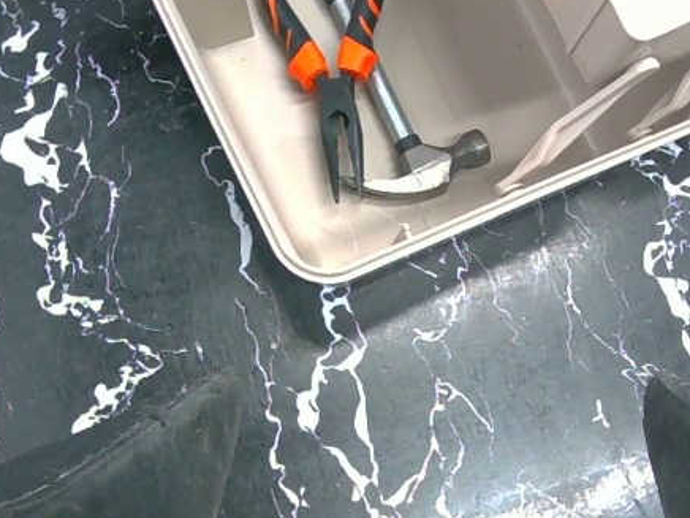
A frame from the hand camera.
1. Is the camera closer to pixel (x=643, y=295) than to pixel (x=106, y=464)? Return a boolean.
false
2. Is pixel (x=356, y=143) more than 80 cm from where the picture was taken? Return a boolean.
false
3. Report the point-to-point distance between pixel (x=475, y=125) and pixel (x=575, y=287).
10.8 cm
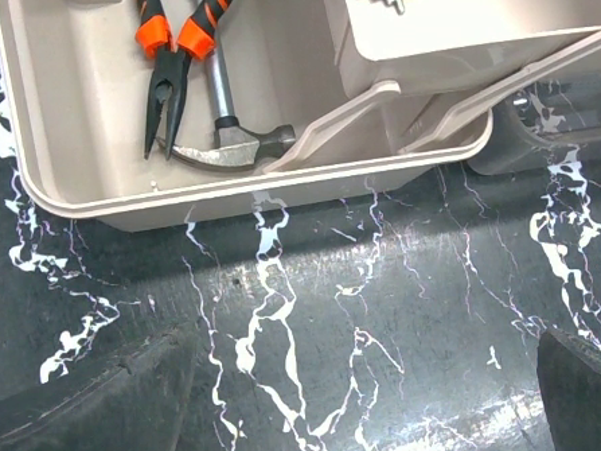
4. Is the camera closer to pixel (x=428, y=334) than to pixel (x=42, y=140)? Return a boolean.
false
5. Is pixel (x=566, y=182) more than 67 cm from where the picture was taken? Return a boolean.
false
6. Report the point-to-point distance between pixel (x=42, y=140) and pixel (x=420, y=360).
24.2 cm
